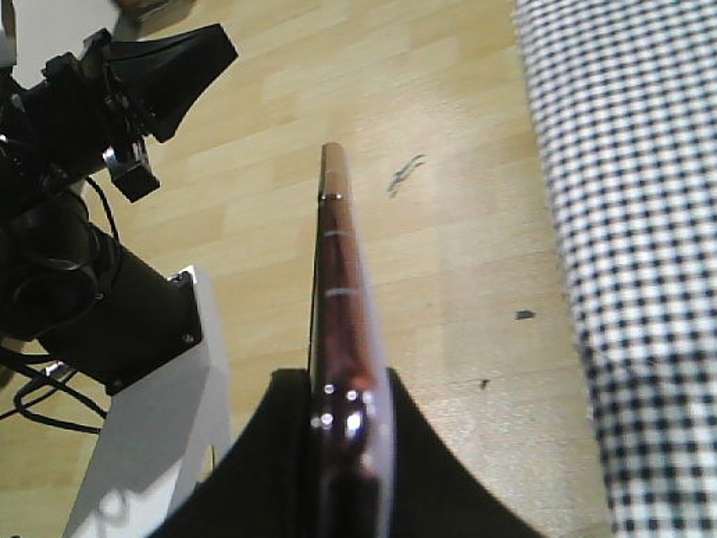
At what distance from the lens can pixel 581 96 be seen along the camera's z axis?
880 mm

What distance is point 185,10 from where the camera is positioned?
8.779ft

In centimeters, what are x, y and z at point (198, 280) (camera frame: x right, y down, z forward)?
(-13.9, 1.0, 59.4)

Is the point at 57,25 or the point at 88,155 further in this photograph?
the point at 57,25

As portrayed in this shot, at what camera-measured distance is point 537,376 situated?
4.141 ft

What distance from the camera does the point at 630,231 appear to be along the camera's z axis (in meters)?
0.747

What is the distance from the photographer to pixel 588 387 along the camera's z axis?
67.7 cm

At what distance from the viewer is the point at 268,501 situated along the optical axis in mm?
77

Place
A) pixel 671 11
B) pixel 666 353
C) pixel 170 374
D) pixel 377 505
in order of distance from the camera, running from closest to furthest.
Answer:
pixel 377 505 → pixel 170 374 → pixel 666 353 → pixel 671 11

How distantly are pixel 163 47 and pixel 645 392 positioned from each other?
0.517m

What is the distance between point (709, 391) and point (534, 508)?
0.590 m

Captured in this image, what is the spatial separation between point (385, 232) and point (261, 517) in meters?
1.531

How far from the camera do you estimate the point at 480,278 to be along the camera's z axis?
1.422 m

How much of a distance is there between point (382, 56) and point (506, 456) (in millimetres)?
1215

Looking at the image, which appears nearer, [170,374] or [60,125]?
[60,125]

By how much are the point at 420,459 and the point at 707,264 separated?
691 mm

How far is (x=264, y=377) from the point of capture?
153.5 centimetres

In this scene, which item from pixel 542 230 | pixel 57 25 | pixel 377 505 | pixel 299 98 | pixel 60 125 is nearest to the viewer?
pixel 377 505

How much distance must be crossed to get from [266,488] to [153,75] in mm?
368

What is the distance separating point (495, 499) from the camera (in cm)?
8.0

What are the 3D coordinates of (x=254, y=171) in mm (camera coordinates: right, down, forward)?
(-292, -277, 1935)

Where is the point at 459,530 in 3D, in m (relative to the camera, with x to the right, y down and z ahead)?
(0.010, 0.027, 0.072)

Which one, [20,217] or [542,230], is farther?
[542,230]
